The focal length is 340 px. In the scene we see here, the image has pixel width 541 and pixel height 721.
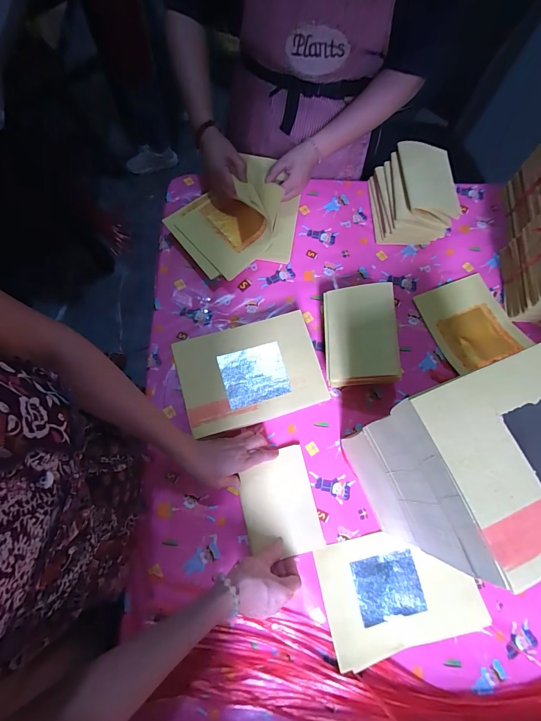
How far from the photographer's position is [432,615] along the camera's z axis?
521 millimetres

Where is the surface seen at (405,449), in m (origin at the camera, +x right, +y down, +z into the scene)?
(0.140, 0.093, 0.351)

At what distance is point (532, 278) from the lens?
0.613 metres

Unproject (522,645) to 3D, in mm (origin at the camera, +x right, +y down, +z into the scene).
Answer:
(385, 435, 515)

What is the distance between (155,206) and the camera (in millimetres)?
1578

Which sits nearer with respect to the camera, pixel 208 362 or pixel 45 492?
pixel 45 492

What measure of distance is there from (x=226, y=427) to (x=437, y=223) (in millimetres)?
550

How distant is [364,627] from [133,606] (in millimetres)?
350

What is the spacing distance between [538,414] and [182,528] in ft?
1.659

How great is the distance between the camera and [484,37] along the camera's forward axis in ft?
3.323

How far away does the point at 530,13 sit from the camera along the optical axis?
3.083 feet

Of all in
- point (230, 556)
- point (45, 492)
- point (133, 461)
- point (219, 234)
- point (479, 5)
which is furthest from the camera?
point (479, 5)

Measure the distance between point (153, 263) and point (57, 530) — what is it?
1.444 meters

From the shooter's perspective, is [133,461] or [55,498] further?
[133,461]

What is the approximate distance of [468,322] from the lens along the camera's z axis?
0.659 meters

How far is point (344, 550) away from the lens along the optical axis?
0.545 meters

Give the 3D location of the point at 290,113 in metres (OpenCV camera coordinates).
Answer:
(0.038, -0.478, 0.654)

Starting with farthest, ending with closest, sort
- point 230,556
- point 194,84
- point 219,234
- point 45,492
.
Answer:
point 194,84, point 219,234, point 230,556, point 45,492

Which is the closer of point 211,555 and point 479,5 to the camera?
point 211,555

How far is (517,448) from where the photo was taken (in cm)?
28.7

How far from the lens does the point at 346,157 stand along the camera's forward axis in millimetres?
734

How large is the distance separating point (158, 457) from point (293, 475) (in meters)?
0.229

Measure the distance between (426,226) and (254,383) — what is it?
0.457 m
